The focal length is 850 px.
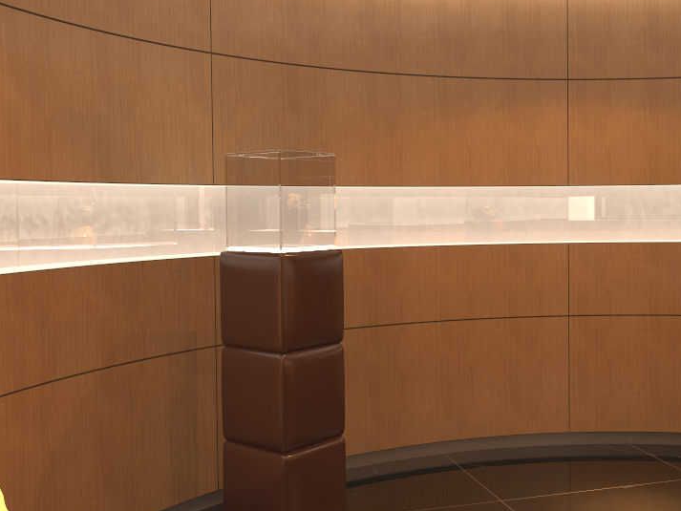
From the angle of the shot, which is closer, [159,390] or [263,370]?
[263,370]

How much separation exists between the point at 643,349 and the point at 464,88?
7.31ft

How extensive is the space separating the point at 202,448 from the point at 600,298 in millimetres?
2917

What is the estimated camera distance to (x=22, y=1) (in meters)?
3.78

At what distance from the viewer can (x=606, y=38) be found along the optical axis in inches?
228

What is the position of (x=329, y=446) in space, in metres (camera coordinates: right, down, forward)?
(-0.06, 0.97, 4.37)

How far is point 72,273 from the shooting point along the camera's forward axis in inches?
161

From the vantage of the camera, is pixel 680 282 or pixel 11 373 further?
pixel 680 282

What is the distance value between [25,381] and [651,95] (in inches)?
172

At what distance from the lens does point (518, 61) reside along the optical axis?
19.0 ft

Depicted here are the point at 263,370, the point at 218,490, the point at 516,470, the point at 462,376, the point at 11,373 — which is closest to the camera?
the point at 11,373

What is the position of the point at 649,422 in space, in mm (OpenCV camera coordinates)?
(2185, 1185, 5913)

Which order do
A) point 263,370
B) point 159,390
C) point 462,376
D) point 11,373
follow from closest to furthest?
point 11,373 → point 263,370 → point 159,390 → point 462,376

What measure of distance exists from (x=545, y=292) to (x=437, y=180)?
1.12m

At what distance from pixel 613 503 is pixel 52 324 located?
10.5ft

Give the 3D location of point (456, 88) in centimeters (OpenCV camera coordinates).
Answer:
(79, -114, 571)

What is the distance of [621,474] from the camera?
5335mm

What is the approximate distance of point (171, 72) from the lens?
461 centimetres

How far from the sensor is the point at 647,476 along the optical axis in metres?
5.28

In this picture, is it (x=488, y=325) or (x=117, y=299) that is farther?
(x=488, y=325)

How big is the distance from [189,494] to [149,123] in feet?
6.71

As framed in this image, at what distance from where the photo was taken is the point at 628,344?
5902mm

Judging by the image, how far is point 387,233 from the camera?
5.60 m
